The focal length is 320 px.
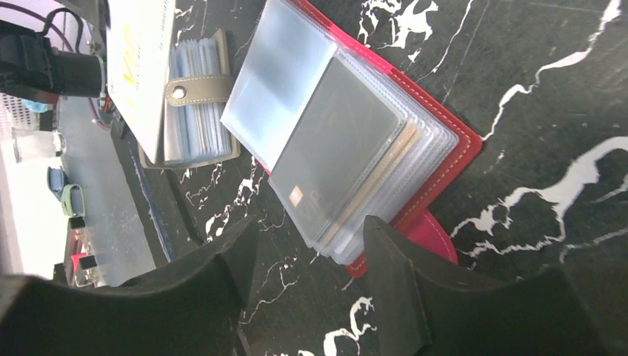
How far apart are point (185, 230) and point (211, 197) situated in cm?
8.4

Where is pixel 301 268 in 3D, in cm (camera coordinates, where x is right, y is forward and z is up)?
(-0.9, 22.8, -6.2)

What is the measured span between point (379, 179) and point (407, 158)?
17 mm

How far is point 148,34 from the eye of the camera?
0.124 meters

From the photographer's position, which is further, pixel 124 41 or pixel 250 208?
pixel 250 208

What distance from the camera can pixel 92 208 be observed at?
2.249ft

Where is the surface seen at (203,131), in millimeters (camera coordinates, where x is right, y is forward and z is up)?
(-88, 254, 39)

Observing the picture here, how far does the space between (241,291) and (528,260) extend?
0.374 ft

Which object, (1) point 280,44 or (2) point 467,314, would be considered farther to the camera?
(1) point 280,44

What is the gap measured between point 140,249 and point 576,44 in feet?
1.755

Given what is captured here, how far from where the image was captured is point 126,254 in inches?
21.35

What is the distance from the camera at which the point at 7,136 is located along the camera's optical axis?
84.8 cm

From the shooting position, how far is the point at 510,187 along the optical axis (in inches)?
5.14

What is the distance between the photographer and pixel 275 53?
19.4 cm

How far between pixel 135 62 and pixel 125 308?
119 mm

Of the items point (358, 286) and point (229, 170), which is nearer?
point (358, 286)

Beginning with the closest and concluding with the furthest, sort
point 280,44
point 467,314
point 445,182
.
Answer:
point 467,314 < point 445,182 < point 280,44

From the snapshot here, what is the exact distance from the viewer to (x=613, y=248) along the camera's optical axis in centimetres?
11.1

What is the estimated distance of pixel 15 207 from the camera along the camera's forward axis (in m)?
1.913

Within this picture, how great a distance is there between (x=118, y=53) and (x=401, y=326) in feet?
0.521

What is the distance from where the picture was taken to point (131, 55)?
0.137 metres

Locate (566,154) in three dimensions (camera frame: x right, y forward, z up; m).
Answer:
(0.093, 0.117, 0.010)

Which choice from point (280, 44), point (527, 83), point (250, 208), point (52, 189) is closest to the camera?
point (527, 83)
